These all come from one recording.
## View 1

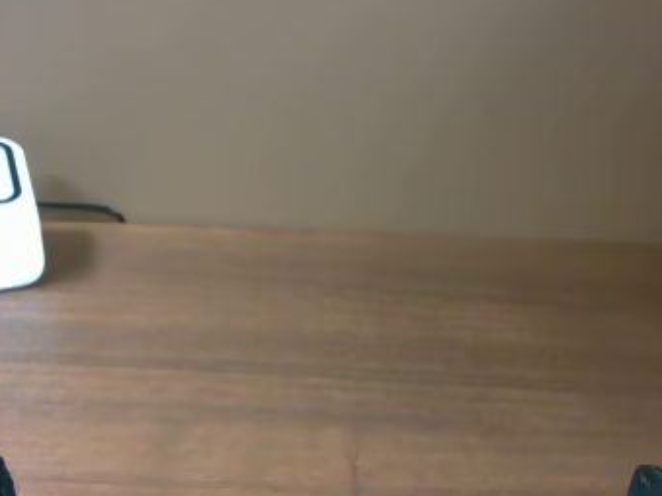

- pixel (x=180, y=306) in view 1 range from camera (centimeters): 49
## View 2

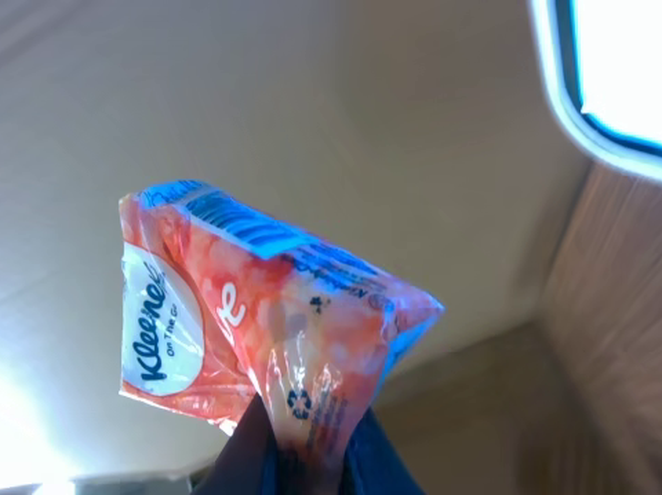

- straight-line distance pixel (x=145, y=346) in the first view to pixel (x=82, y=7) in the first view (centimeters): 30
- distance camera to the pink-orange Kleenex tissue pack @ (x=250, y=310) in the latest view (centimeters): 8
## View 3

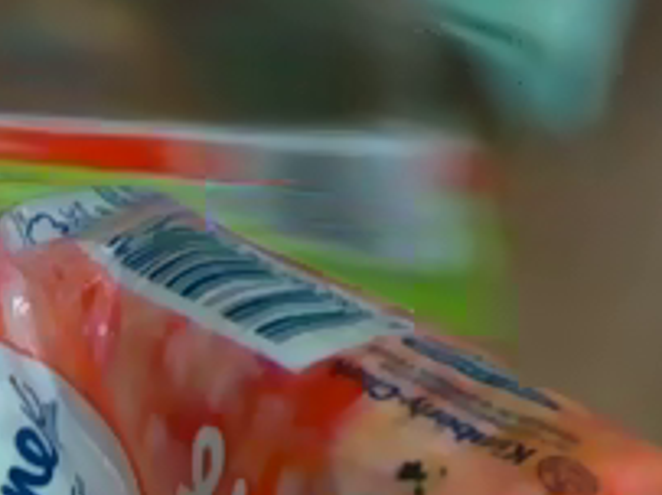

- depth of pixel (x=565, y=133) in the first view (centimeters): 62
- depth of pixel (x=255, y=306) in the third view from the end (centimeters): 50
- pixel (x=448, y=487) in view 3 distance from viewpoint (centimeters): 7
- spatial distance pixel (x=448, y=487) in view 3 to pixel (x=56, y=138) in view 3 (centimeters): 16
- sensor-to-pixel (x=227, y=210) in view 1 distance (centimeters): 63
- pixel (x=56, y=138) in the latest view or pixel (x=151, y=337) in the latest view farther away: pixel (x=56, y=138) in the latest view
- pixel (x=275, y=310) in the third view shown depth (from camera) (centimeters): 9
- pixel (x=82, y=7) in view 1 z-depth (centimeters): 54
